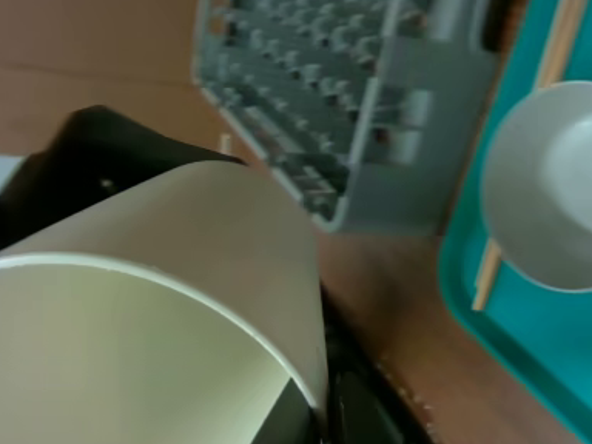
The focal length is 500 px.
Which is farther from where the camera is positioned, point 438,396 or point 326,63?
point 326,63

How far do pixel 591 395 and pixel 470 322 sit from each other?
9.5 centimetres

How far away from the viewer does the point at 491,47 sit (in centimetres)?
36.8

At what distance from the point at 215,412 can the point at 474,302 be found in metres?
0.315

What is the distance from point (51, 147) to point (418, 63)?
25.4cm

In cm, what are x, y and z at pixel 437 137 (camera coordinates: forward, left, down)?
(38.9, -11.2, -6.6)

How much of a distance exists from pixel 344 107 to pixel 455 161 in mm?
163

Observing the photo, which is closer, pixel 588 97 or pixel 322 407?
pixel 322 407

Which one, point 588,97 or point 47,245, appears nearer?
point 47,245

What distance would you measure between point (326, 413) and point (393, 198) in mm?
338

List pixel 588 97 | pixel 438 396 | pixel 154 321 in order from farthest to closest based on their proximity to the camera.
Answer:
pixel 438 396, pixel 588 97, pixel 154 321

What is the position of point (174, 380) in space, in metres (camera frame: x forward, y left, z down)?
(0.132, 0.031, 0.041)

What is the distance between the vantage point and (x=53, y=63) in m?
0.810

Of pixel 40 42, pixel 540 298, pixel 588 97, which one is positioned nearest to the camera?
pixel 588 97

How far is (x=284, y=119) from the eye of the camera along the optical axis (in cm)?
61.8

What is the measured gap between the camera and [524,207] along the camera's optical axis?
1.062 ft

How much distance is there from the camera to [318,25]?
0.575 meters

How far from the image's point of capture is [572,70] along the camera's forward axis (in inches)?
12.51

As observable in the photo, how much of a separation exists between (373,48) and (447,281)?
0.781 ft

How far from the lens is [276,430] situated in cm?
7.0

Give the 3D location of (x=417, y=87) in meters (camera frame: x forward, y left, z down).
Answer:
(0.361, -0.089, -0.099)

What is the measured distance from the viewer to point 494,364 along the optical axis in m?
0.385

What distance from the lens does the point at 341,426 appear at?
0.232 ft
